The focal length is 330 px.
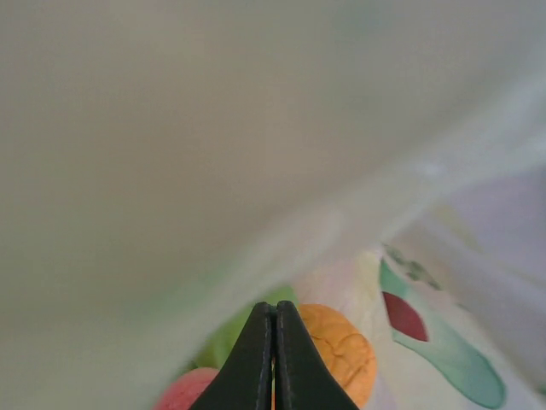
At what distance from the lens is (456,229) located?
338mm

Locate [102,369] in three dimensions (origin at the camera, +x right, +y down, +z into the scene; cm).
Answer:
(-7.6, 7.6, 15.0)

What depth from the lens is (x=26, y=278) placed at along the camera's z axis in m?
0.13

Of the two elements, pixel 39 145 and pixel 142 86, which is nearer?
pixel 39 145

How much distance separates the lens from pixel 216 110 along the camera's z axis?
0.23 m

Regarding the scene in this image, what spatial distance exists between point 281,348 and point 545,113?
448 millimetres

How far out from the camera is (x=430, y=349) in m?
0.29

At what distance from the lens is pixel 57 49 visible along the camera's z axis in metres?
0.16

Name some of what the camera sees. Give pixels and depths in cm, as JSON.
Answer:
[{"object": "round orange fruit", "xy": [341, 346], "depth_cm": 19.8}]

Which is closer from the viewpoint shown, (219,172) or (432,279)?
(219,172)

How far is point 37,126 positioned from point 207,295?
0.403ft

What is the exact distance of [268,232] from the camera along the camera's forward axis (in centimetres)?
24.0

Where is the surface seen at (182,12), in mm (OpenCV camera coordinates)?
(-60, -131, 227)

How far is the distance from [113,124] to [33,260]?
3.06 inches

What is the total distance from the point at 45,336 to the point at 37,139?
0.08 m

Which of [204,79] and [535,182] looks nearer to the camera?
[204,79]

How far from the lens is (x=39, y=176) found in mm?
144

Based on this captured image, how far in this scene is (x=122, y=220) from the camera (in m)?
0.17
